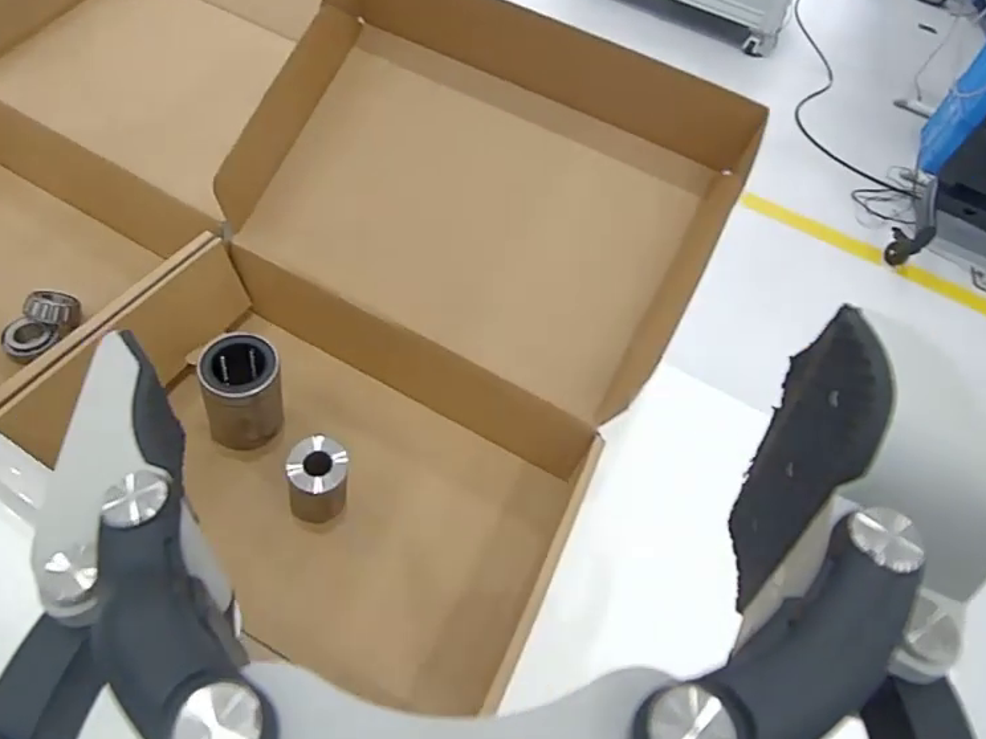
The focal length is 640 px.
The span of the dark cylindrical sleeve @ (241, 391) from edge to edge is forty-seven millimetres.
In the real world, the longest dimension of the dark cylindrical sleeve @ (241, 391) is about eighty-one millimetres.
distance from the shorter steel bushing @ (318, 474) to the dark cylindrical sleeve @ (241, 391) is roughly seventy-one millimetres
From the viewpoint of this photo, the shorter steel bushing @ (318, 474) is four hundred two millimetres away.
